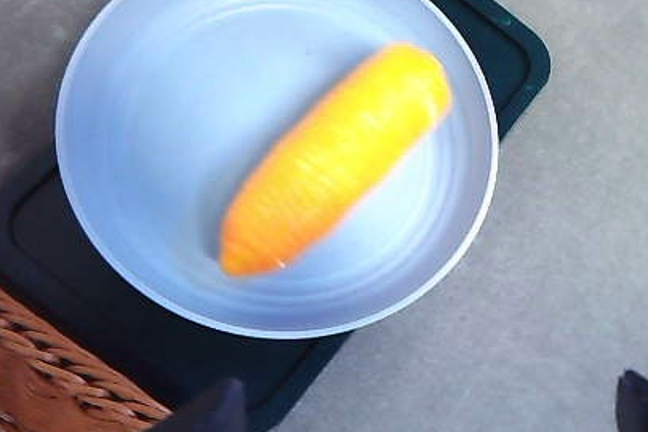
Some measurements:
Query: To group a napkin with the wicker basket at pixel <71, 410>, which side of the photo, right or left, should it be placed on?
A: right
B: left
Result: B
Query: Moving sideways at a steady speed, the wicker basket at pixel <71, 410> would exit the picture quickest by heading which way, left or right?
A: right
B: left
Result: B
